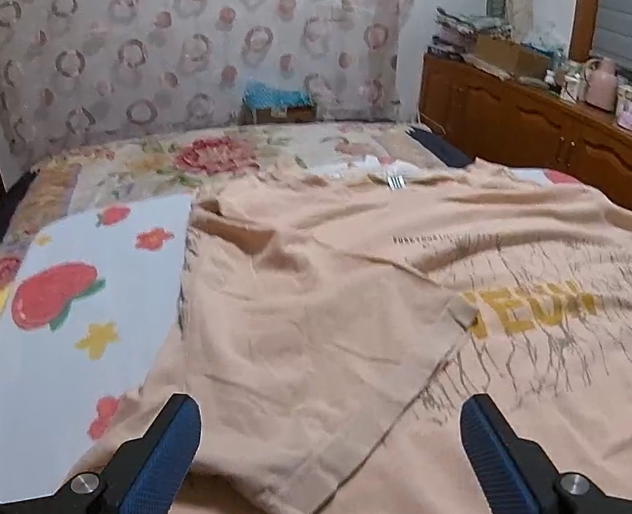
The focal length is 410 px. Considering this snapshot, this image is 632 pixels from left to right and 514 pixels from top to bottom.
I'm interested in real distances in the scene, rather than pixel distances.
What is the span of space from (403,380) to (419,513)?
76 mm

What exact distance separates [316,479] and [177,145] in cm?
128.7

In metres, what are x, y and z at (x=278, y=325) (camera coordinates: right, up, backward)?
(-0.022, -0.039, -0.234)

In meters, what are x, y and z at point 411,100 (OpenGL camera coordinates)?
(0.544, 0.927, -2.251)

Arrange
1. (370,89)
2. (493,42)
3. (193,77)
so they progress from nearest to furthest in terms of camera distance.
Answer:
(493,42)
(193,77)
(370,89)

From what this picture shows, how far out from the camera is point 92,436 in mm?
175

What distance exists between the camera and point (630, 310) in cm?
26.3

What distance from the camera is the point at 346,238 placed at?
0.32 metres

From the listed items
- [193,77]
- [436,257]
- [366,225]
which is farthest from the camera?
[193,77]

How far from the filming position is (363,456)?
0.17 m

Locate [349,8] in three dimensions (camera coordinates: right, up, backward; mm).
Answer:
(162, 1289, -1852)

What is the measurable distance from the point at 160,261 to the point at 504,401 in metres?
0.26

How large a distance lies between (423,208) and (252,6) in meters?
1.86

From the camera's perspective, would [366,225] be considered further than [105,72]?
No

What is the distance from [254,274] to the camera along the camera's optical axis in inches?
10.84

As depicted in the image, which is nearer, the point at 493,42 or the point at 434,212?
the point at 434,212

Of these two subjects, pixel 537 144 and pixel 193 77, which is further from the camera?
pixel 193 77

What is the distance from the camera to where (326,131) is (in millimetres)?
1424

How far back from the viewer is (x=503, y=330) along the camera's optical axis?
24.6 centimetres

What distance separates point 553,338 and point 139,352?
0.871 ft

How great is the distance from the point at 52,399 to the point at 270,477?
135 mm

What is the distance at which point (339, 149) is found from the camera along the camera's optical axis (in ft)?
4.16

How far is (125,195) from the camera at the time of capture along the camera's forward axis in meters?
0.98
